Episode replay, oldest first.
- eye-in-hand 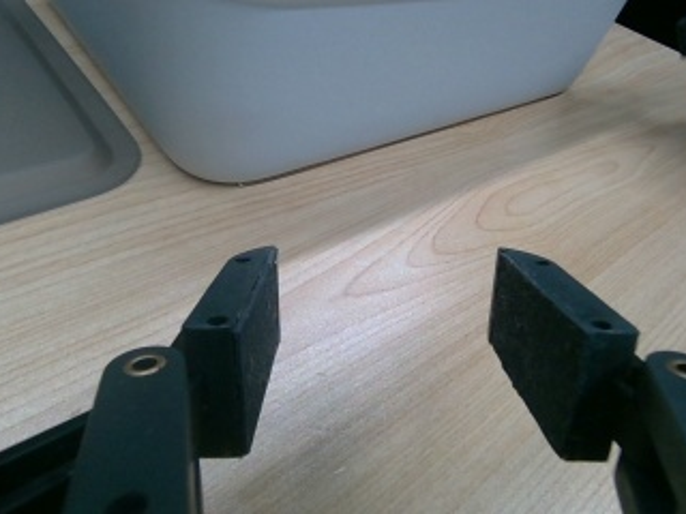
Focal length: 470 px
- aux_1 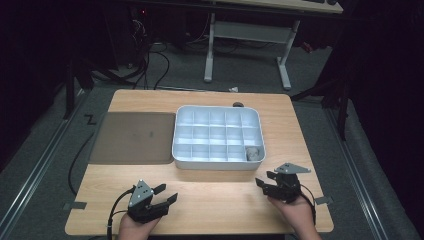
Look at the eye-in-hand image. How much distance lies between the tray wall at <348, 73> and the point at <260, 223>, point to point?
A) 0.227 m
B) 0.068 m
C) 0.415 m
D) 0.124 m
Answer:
B
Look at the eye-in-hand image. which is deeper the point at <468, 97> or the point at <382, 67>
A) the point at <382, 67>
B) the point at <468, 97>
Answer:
B
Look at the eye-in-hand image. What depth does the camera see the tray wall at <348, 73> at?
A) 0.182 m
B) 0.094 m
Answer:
A
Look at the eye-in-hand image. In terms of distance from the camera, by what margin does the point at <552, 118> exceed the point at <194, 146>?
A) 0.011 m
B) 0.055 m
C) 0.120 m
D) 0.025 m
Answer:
C
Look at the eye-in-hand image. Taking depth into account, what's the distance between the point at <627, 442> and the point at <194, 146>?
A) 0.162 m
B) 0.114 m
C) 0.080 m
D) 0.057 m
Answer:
A
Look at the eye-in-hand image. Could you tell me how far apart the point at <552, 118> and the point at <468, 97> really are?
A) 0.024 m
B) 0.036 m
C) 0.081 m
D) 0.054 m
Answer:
C
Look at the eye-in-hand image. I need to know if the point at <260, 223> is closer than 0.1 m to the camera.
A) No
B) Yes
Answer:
A
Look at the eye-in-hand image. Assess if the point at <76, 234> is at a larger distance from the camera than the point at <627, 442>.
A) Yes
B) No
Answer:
A
